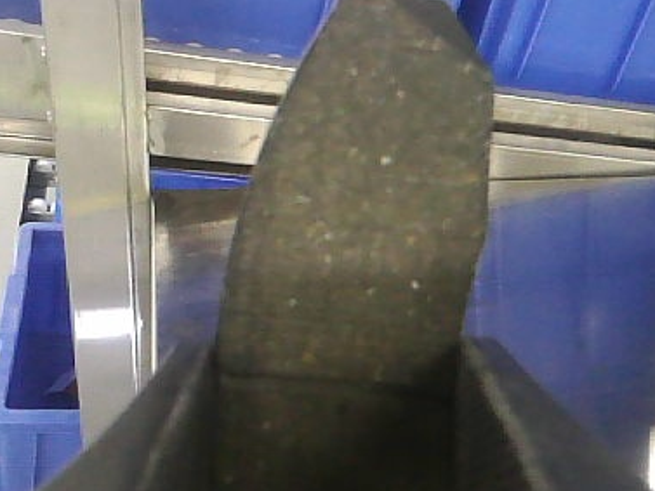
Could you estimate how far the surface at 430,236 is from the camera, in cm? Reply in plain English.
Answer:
The distance between the lens and the surface at 430,236 is 11.0 cm.
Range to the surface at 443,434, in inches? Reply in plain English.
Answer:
From the viewpoint of this photo, the surface at 443,434 is 4.6 in away.
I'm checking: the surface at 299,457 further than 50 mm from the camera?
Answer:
yes
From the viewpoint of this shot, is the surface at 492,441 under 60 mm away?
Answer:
no
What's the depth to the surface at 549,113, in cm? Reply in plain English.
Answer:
The depth of the surface at 549,113 is 74.7 cm.
